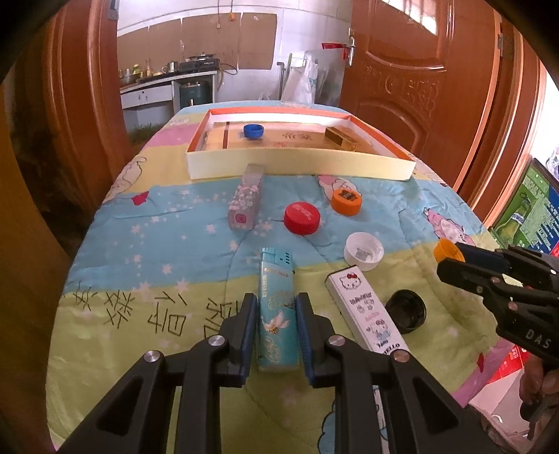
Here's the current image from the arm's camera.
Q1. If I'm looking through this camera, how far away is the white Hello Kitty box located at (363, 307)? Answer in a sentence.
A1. The camera is separated from the white Hello Kitty box located at (363, 307) by 0.120 m.

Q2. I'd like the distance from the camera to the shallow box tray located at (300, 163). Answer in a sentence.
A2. The range from the camera to the shallow box tray located at (300, 163) is 0.228 m.

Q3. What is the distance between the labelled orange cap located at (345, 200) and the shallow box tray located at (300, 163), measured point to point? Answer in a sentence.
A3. The shallow box tray located at (300, 163) lies at a distance from the labelled orange cap located at (345, 200) of about 0.072 m.

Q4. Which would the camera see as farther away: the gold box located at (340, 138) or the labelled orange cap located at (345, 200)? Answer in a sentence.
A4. Of the gold box located at (340, 138) and the labelled orange cap located at (345, 200), the camera is farther from the gold box.

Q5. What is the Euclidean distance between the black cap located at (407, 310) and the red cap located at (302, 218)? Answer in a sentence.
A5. In the real scene, the black cap located at (407, 310) and the red cap located at (302, 218) are separated by 0.108 m, point to point.

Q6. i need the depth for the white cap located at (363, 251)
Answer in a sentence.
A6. The range from the camera to the white cap located at (363, 251) is 0.153 m.

